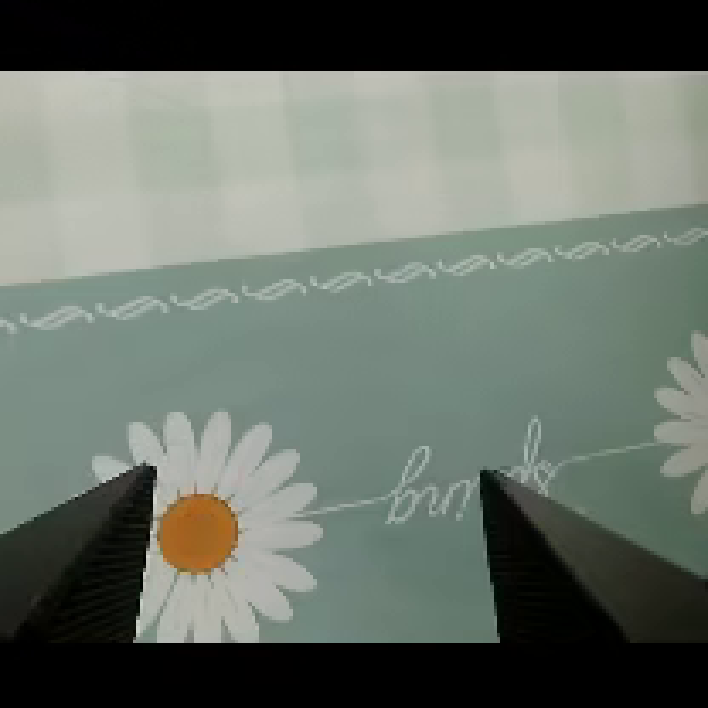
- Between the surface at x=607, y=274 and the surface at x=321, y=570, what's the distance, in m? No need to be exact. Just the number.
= 0.22
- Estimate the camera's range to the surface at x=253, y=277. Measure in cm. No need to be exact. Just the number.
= 40
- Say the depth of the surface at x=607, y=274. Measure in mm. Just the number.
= 456
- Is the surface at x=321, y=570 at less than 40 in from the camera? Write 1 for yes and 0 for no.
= 1
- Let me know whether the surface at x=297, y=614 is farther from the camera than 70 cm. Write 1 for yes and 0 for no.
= 0
